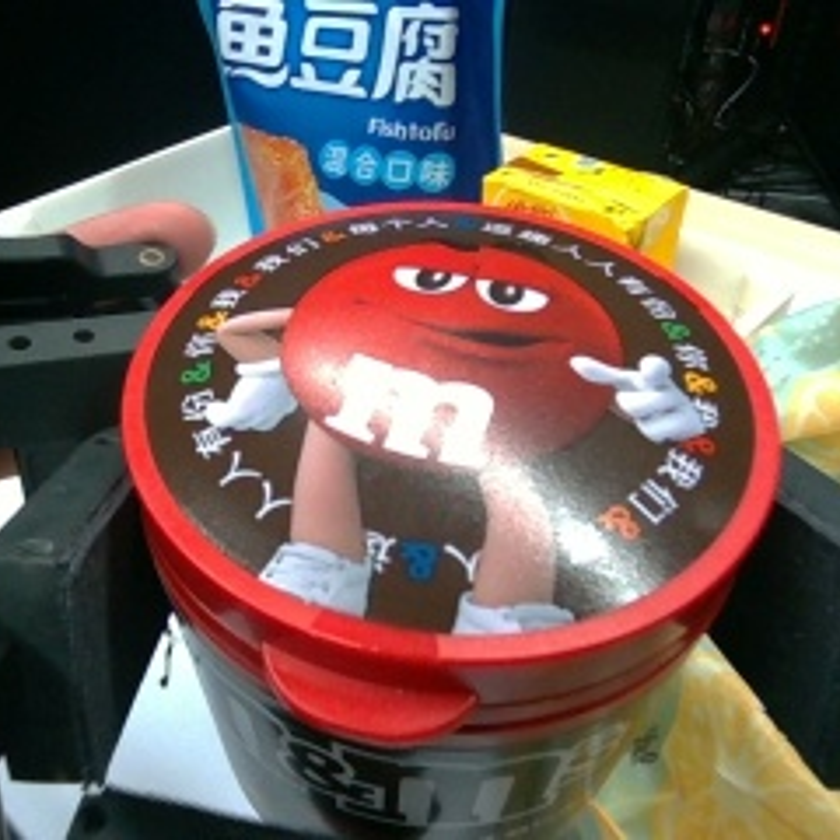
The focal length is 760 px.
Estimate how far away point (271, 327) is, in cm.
8.3
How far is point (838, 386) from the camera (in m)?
0.193
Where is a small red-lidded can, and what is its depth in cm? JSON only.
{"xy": [449, 421], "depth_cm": 7.4}
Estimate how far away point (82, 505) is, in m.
0.073
